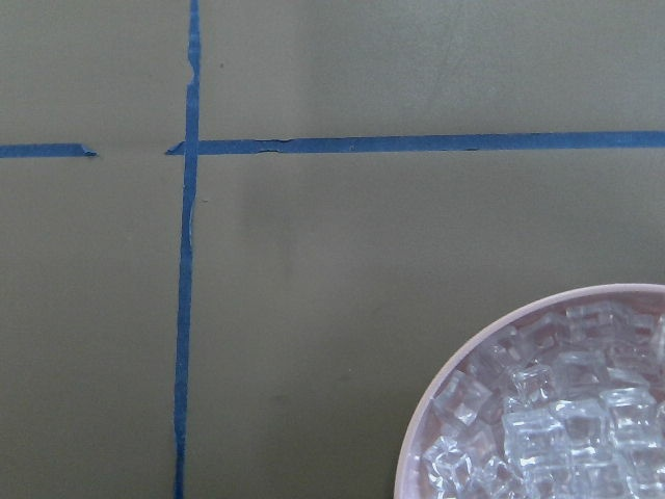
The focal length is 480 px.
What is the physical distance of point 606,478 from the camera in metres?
0.232

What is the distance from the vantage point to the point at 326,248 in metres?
0.324

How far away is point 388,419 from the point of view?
0.313m

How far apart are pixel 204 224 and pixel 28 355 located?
16.9 cm

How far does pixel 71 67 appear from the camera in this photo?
0.359 meters

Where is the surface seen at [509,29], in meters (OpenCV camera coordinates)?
(0.113, -0.141, 0.309)

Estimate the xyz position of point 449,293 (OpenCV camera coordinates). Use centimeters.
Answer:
(7.5, 2.9, 31.0)

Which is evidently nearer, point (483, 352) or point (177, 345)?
point (483, 352)

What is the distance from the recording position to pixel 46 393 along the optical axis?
1.162 feet

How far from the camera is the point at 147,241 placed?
34.5 centimetres

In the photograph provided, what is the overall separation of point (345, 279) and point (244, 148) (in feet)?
0.378

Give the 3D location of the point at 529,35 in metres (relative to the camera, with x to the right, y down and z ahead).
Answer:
(0.125, -0.136, 0.307)

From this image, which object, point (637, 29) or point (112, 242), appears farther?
point (112, 242)

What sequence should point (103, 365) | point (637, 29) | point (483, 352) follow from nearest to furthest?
point (483, 352), point (637, 29), point (103, 365)

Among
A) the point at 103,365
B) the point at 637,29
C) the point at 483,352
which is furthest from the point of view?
the point at 103,365

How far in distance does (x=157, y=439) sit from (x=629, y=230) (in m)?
0.341

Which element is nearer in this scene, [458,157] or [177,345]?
[458,157]

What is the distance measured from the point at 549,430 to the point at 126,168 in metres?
0.316

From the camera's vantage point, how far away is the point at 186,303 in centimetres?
33.8

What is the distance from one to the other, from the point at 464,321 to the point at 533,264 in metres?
0.056

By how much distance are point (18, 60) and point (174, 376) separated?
0.269 m

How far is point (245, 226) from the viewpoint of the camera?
333mm

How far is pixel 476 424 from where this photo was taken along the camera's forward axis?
0.254 metres
